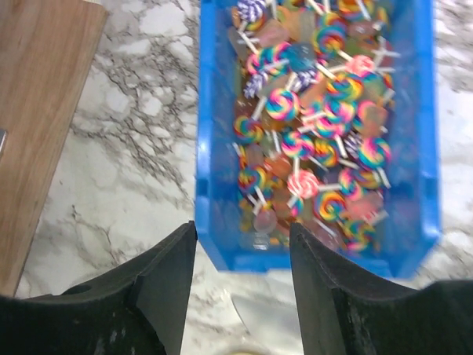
Input: Does the blue bin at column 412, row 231 lie closer than 300 mm to the tips of the claw?
Output: yes
